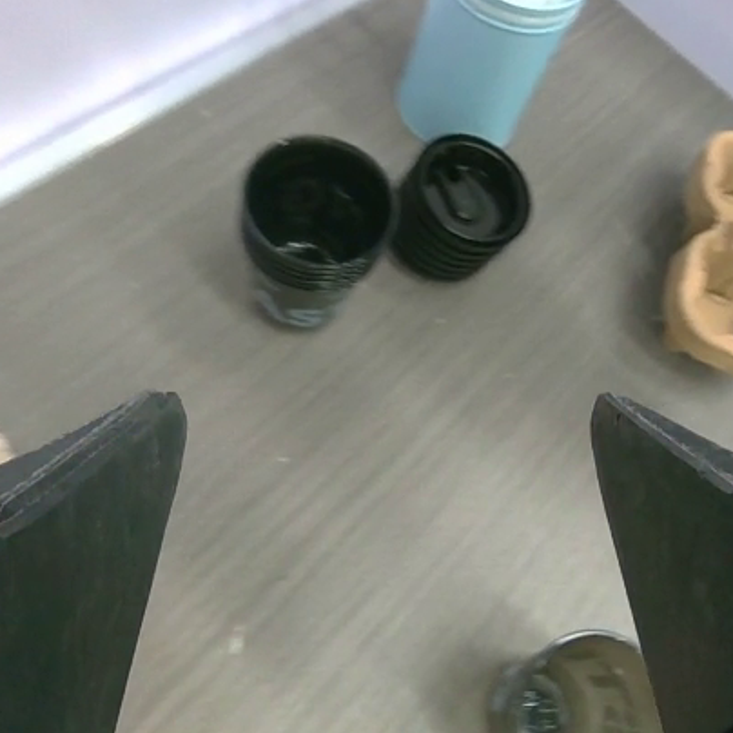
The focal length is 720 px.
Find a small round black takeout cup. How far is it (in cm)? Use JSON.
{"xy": [318, 218], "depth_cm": 46.8}
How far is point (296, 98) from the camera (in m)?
0.586
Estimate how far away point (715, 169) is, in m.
0.572
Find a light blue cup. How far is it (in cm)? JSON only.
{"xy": [483, 48], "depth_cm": 50.4}
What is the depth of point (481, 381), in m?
0.516
